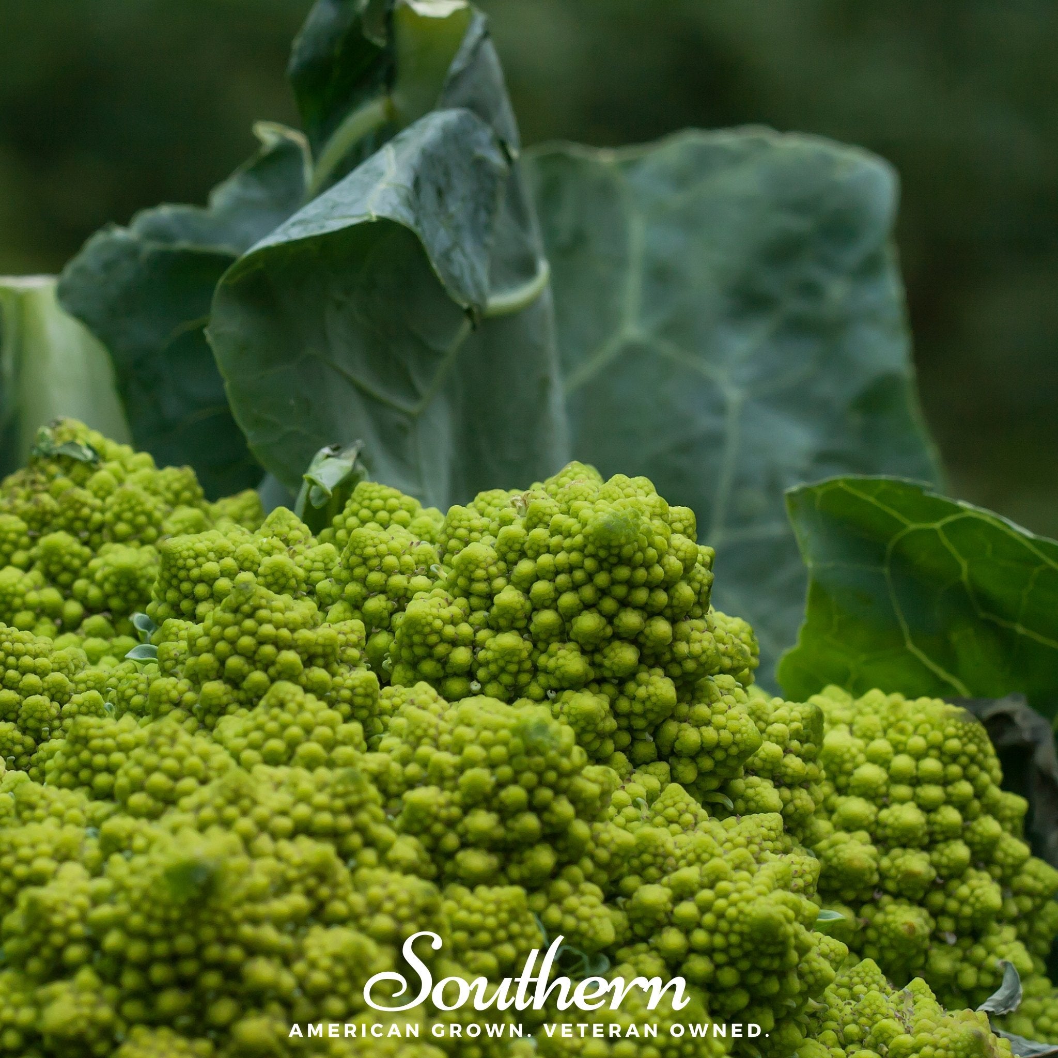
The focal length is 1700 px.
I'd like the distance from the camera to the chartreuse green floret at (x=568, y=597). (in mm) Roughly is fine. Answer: Around 214 mm.
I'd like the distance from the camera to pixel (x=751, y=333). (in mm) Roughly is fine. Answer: Around 330 mm.
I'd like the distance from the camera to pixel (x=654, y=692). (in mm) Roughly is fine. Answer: Around 215 mm.
